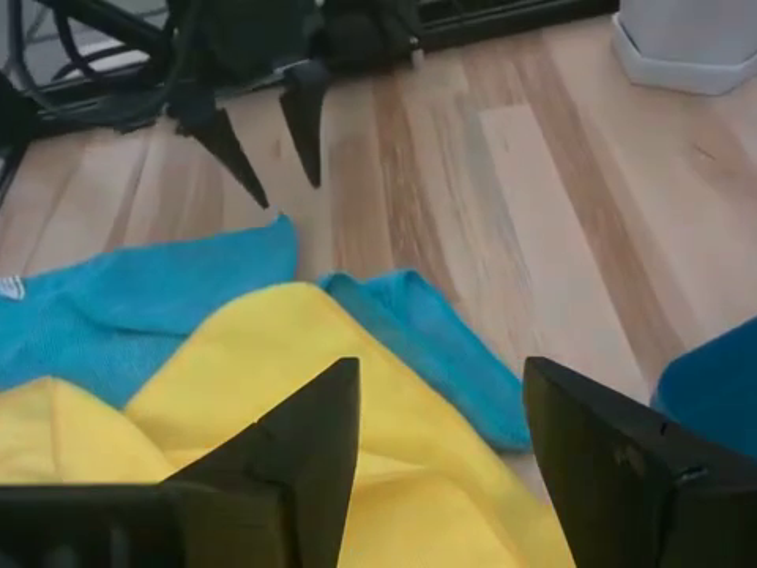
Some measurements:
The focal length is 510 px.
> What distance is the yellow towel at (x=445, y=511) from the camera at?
Its depth is about 24.8 centimeters.
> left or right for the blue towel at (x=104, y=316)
Looks like left.
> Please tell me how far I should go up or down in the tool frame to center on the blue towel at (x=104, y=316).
Move the gripper 9.1 centimeters down.
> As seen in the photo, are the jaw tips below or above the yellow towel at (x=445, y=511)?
In the photo, the jaw tips are above the yellow towel at (x=445, y=511).
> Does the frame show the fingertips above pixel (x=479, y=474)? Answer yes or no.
Yes.
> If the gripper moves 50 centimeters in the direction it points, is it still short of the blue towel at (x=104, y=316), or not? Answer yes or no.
no
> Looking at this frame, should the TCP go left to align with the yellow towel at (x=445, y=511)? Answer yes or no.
no
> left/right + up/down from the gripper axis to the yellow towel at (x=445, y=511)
You'd move 1.5 centimeters right and 13.4 centimeters down.
